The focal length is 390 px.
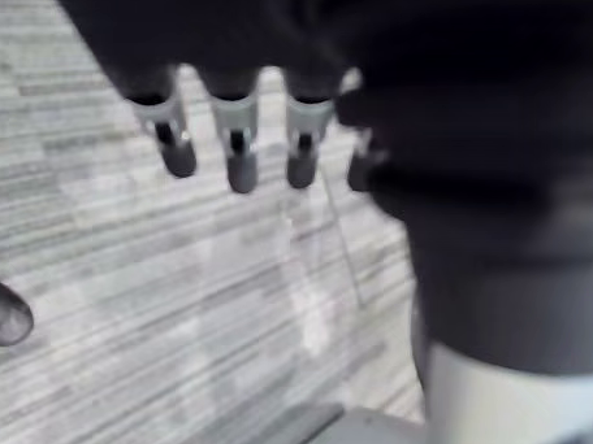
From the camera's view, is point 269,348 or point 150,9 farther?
point 269,348

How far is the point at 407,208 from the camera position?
0.061 m

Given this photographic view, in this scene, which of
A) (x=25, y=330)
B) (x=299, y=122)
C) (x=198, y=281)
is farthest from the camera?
(x=198, y=281)

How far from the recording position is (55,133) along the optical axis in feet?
1.677

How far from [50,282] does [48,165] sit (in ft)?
0.500

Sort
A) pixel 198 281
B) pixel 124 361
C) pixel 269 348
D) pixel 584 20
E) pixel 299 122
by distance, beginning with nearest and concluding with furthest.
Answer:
pixel 584 20 → pixel 299 122 → pixel 124 361 → pixel 198 281 → pixel 269 348

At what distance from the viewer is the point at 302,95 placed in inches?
5.26

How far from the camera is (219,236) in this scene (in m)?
0.647

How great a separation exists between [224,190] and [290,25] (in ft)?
2.008

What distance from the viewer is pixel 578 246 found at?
5.0 centimetres

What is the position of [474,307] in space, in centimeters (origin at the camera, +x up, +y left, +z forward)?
(-1.3, -2.6, 5.9)

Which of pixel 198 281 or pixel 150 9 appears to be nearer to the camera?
pixel 150 9

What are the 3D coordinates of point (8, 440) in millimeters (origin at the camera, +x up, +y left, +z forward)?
(-258, 340, 424)

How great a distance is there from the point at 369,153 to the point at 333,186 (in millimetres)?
778

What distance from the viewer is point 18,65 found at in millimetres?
497

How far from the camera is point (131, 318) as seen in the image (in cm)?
53.7

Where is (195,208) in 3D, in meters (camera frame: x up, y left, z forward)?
(0.022, 0.163, 0.628)

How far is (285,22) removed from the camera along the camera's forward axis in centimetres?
7.0

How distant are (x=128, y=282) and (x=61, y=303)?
0.088 metres

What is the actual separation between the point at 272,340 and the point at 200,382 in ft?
0.490

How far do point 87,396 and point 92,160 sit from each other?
32.0 cm

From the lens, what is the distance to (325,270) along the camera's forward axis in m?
0.796
